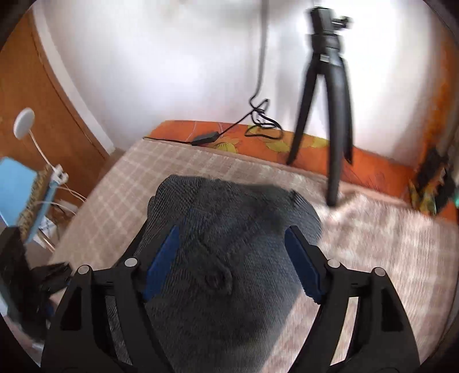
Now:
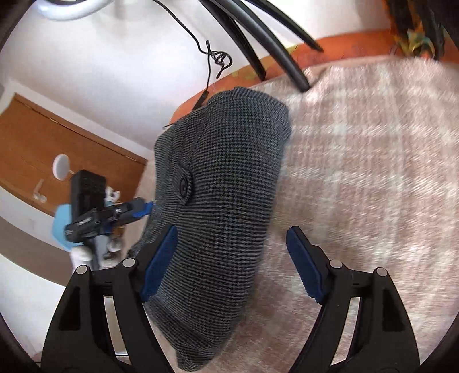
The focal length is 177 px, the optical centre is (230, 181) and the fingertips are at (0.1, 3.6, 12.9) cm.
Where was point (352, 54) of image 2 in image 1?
[374, 183]
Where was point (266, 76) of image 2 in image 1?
[294, 161]
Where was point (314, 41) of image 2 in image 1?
[350, 150]
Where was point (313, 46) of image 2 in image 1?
[347, 155]
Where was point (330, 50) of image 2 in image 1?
[358, 166]
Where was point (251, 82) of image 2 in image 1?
[273, 155]
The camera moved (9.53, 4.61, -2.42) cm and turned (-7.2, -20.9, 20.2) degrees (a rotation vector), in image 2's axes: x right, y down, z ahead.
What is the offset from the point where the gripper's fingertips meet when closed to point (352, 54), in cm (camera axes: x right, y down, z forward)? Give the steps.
Same point in image 1: (374, 183)
Lens distortion: too large to triangulate
Depth by eye ≈ 11.6 cm
Right of the camera ≈ 13.2 cm
Down from the camera ≈ -13.7 cm
From the fingertips = (right, down, depth) - fingertips = (13.2, -13.7, 11.6) - (0.1, 3.6, 12.9) = (13.1, -17.3, -1.3) cm
Between the fingers? no
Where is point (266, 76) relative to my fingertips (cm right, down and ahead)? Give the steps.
Same point in image 1: (294, 161)
Lens distortion: large, but it has little effect on this depth
With the camera's turn undone = (294, 161) rotated by (7.2, 20.9, -20.2) degrees = (365, 91)
Shift in x = 365 - 266 = 99 px
Pixels from centre = 365 - 230 = 135 px
Depth = (focal length * move right - pixels from centre * move ahead) / shift = (177 * 9.53 - 135 * (-2.42)) / 99 = (1686.81 - (-326.7)) / 99 = 2013.51 / 99 = 20.3 cm
Right of the camera ≈ 4.9 cm
Down from the camera ≈ -14.2 cm
From the fingertips = (right, down, depth) - fingertips = (4.9, -14.2, 20.3) - (0.1, 3.6, 12.9) = (4.8, -17.8, 7.4) cm
Between the fingers? no
